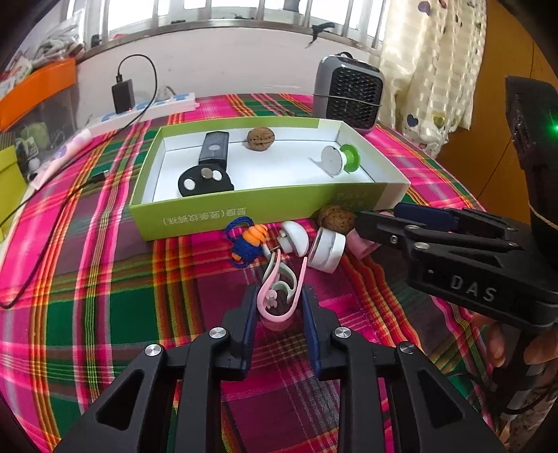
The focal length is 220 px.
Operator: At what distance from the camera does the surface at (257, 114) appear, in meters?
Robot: 0.337 meters
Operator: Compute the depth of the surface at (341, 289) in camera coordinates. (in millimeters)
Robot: 136 millimeters
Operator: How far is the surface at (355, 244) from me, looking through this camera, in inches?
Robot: 5.9 inches
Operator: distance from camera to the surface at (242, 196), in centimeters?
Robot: 13.6 centimeters
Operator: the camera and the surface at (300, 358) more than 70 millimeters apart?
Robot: yep
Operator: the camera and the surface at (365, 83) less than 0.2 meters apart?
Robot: nope
